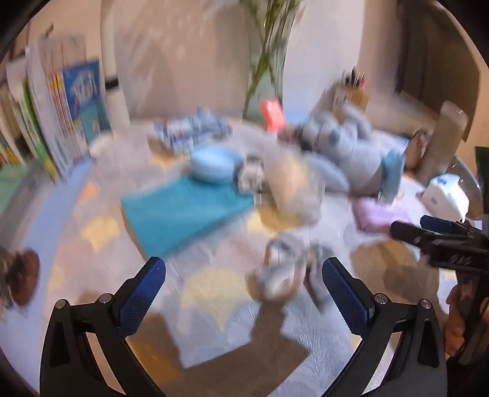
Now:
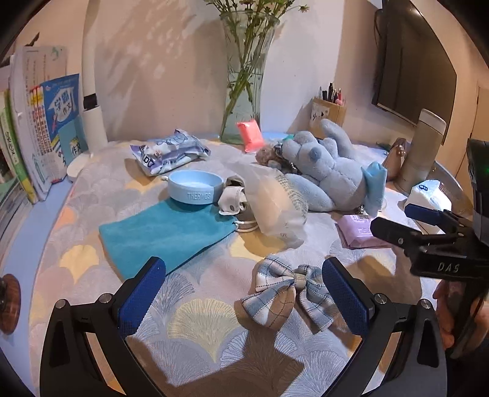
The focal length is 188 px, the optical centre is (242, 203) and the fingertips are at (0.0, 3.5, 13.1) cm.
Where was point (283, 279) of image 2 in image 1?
[295, 258]
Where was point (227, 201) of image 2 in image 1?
[246, 176]
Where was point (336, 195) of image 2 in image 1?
[353, 178]
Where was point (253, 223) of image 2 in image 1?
[270, 198]
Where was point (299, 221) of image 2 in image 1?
[315, 201]
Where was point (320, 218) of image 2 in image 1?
[336, 199]
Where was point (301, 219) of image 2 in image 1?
[317, 200]
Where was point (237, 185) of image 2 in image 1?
[257, 161]
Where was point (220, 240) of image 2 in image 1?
[238, 213]
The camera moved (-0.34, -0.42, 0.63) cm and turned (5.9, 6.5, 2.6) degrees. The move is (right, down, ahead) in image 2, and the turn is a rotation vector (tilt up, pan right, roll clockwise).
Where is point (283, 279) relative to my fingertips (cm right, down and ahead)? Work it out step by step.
In image 1: (295, 258)
Lens distortion: small
With the camera's turn undone = (295, 258) rotated by (-5.9, -6.5, -2.6) degrees = (277, 276)
Disparity in x = 277 − 283 = -6 px, too small to triangulate
Estimated depth ≈ 13.7 cm
Right of the camera ≈ 3.2 cm
Down from the camera ≈ 6.0 cm
Offset = (right, down, depth) − fingertips = (3.2, 6.0, 13.7) − (0.0, 3.5, 13.1) = (3.2, 2.5, 0.6) cm
Is that point where the fingertips would close? no
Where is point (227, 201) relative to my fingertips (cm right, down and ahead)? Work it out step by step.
In image 1: (246, 176)
Lens distortion: small
With the camera's turn undone = (246, 176) rotated by (-5.9, -6.5, -2.6) degrees = (224, 196)
Disparity in y = 196 − 201 = -5 px, too small to triangulate
Estimated depth ≈ 18.8 cm
Right of the camera = (x − centre x) × depth / focal length = (227 − 242) × 18.8 / 188 = -1.5 cm
Down from the camera = (y − centre y) × depth / focal length = (201 − 203) × 18.8 / 188 = -0.2 cm
Offset = (right, down, depth) − fingertips = (-1.5, -0.2, 18.8) − (0.0, 3.5, 13.1) = (-1.5, -3.7, 5.7) cm
Is that point where the fingertips would close? no
